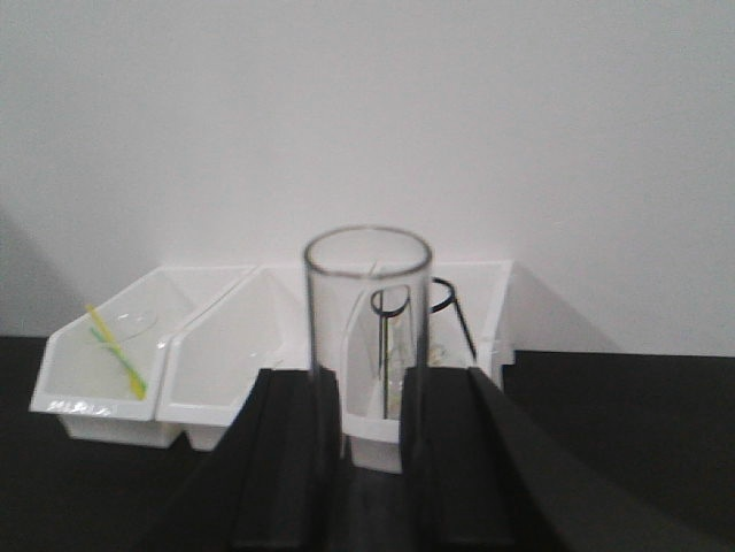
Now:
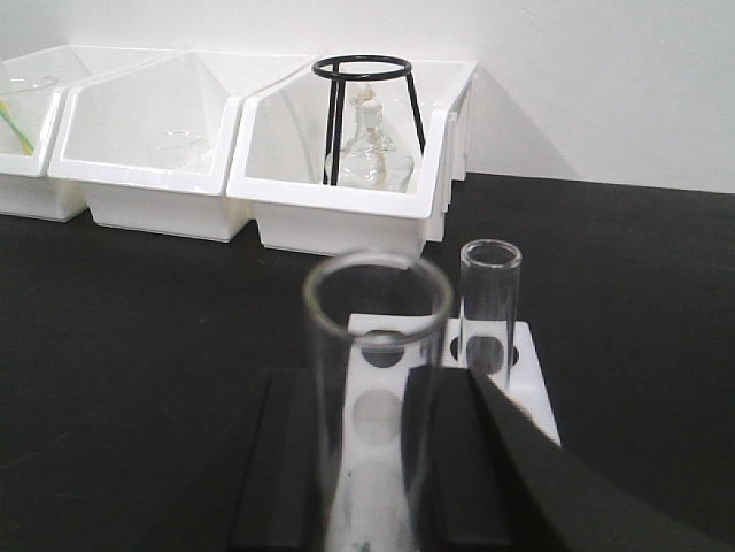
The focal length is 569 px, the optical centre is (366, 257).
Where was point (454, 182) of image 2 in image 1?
[504, 367]
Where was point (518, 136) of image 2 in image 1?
[558, 317]
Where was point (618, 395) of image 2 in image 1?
out of view
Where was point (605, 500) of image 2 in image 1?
on the gripper
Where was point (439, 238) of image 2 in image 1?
hidden
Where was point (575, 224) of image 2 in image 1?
[625, 412]
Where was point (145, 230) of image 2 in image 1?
hidden
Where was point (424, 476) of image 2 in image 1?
on the gripper
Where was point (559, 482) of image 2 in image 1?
on the gripper
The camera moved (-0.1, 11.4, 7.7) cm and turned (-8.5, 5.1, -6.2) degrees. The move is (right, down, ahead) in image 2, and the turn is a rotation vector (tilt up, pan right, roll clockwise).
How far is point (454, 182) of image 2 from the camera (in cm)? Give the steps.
Same point in image 1: (504, 367)
Lens distortion: small
Corrected for the turn = (504, 367) rotated by (8.5, -5.1, 6.2) degrees = (442, 291)
Shift in y = 291 - 182 = 109 px
Pixels from centre = 291 - 257 = 34 px
Depth = (focal length · move down - pixels from centre · move ahead) / shift = (569 · 11.4 - 34 · 7.7) / 109 = (6486.6 - 261.8) / 109 = 6224.8 / 109 = 57.1 cm
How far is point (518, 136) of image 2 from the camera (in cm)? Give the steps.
Same point in image 1: (558, 317)
Lens distortion: small
Corrected for the turn = (558, 317) rotated by (8.5, -5.1, 6.2) degrees = (499, 249)
Shift in y = 249 - 136 = 113 px
Pixels from centre = 249 - 257 = -8 px
Depth = (focal length · move down - pixels from centre · move ahead) / shift = (569 · 11.4 - (-8) · 7.7) / 113 = (6486.6 - (-61.6)) / 113 = 6548.2 / 113 = 57.9 cm
